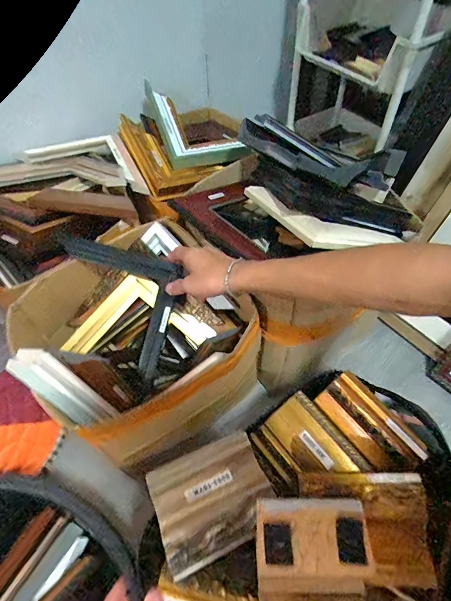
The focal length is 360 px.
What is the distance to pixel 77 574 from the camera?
0.491 metres

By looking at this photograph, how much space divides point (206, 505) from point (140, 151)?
0.601 m

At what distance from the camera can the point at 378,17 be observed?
0.772 meters

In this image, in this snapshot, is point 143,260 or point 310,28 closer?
point 143,260

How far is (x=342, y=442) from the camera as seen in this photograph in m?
0.444

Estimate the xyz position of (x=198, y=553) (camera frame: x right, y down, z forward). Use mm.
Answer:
(-28, 263, 370)

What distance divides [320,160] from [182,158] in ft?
0.834

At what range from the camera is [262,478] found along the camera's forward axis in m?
0.413

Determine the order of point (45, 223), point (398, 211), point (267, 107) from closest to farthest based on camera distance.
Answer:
point (398, 211)
point (45, 223)
point (267, 107)

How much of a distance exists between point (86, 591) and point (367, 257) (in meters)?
0.569

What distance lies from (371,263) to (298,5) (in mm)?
753

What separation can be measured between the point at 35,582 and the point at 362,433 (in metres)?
0.471

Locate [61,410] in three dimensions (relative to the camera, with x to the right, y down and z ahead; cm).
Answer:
(-20.8, 13.9, 44.9)

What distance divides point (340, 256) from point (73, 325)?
0.447 meters

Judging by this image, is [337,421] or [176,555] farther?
[337,421]

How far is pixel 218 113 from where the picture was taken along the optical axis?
83.1 centimetres

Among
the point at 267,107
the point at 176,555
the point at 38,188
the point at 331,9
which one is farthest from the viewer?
the point at 267,107

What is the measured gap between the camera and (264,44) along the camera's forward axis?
893mm

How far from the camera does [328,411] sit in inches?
18.44

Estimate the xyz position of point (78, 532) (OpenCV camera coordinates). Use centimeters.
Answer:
(-20.8, 32.7, 50.1)

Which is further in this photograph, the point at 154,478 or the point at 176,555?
the point at 154,478

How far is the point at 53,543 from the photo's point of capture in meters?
0.488

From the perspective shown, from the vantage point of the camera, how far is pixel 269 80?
974mm
